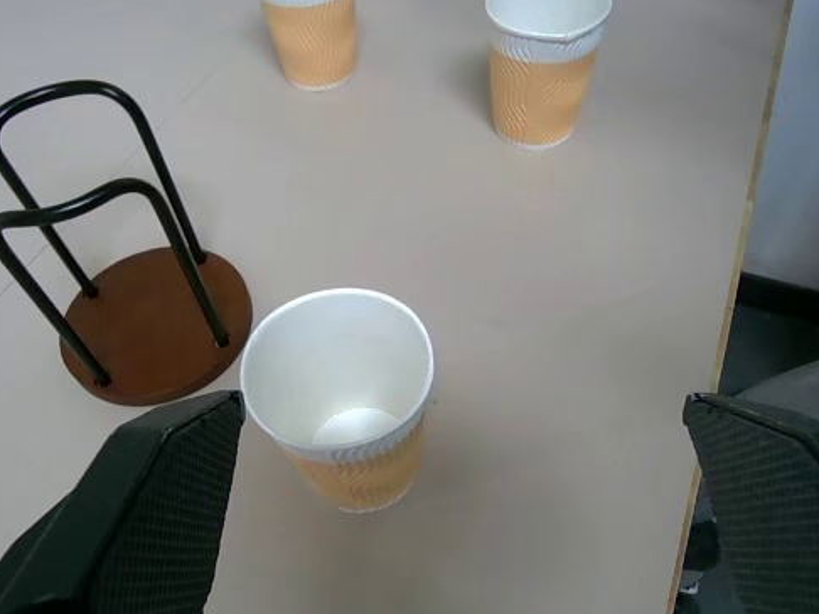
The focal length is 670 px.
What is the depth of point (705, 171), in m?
0.400
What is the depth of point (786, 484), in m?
0.079
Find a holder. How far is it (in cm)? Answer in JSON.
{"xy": [159, 343], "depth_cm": 35.3}
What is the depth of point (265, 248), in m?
0.393
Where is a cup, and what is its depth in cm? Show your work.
Position in the image: (548, 14)
Edges: (491, 59), (594, 59)
Apparent size = 594 − 491 = 103 px
Real size ≈ 5.8 cm
Depth = focal length × real size / apparent size = 670 × 5.8 / 103 = 37.7 cm
